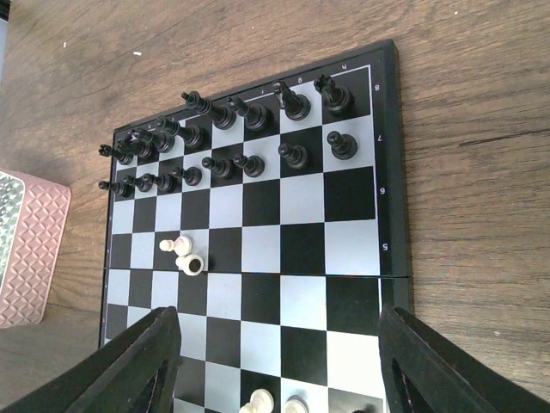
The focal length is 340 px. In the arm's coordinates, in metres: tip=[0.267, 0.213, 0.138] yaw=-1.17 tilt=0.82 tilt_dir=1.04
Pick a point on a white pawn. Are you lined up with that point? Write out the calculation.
White pawn: at (182, 245)
Where the gripper would land, going straight down: (383, 300)
Error right in the picture ~ -0.150 m
Error up in the picture ~ 0.034 m
Picture right, in the arm's axes = (cos(yaw), sin(yaw)) = (cos(-1.17), sin(-1.17)) = (0.390, -0.921)
Picture up, in the arm's axes = (-sin(yaw), cos(yaw)) = (0.921, 0.390)
Move = error right * picture right + error up * picture up = -0.150 * (0.390, -0.921) + 0.034 * (0.921, 0.390) = (-0.027, 0.151) m
Target = tip + move = (0.267, 0.213) + (-0.027, 0.151) = (0.240, 0.364) m
Distance to move = sqrt((-0.027)**2 + 0.151**2) = 0.153 m
Lined up (within 0.02 m)? 0.153 >= 0.02, so no
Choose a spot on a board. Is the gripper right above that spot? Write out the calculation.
Board: at (302, 247)
Where the gripper would land, going straight down: (383, 300)
Error right in the picture ~ -0.049 m
Error up in the picture ~ 0.031 m
Picture right, in the arm's axes = (cos(yaw), sin(yaw)) = (cos(-1.17), sin(-1.17)) = (0.390, -0.921)
Picture up, in the arm's axes = (-sin(yaw), cos(yaw)) = (0.921, 0.390)
Move = error right * picture right + error up * picture up = -0.049 * (0.390, -0.921) + 0.031 * (0.921, 0.390) = (0.009, 0.057) m
Target = tip + move = (0.267, 0.213) + (0.009, 0.057) = (0.276, 0.270) m
Distance to move = sqrt(0.009**2 + 0.057**2) = 0.058 m
Lined up (within 0.02 m)? 0.058 >= 0.02, so no
